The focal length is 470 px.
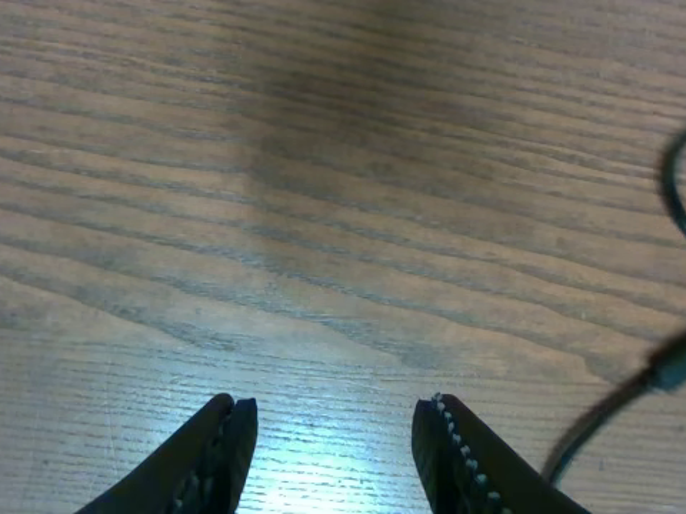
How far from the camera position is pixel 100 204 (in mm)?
176

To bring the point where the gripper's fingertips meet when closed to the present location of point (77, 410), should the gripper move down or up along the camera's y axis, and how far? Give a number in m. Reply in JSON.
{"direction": "down", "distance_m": 0.027}

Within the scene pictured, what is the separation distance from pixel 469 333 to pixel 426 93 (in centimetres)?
9.9

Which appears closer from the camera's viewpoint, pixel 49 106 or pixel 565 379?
pixel 49 106

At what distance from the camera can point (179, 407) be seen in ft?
0.605

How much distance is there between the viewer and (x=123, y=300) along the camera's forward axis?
17.9 centimetres

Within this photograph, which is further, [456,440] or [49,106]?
[49,106]

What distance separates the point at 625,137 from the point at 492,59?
0.065 meters

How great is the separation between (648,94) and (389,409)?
0.552 feet

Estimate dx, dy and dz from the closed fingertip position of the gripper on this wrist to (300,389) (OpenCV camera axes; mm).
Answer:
(-15, 20, 93)

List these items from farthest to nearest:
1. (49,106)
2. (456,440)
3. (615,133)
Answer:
(615,133) → (49,106) → (456,440)

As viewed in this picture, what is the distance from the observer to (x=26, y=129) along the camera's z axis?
0.171m

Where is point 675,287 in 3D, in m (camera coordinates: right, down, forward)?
(0.143, 0.013, 0.199)

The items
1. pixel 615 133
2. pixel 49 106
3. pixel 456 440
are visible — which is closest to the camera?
pixel 456 440

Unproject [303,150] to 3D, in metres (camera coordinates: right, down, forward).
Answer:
(-0.015, -0.041, 0.181)

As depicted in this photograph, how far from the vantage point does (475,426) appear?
0.262 ft

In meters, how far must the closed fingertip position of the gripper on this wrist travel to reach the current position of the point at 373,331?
0.095

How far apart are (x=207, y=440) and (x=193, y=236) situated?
0.119 m

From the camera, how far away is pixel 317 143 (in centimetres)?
18.1

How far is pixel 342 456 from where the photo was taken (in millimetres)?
192

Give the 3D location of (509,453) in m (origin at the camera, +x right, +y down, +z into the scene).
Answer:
(0.025, 0.030, 0.071)

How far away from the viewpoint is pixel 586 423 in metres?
0.201

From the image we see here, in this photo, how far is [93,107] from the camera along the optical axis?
17.3 cm

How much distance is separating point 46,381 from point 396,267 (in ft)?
0.477

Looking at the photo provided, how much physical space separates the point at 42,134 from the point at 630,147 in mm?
234

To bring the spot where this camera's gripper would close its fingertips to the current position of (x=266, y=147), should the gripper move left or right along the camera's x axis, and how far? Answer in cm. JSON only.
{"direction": "left", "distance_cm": 2.7}
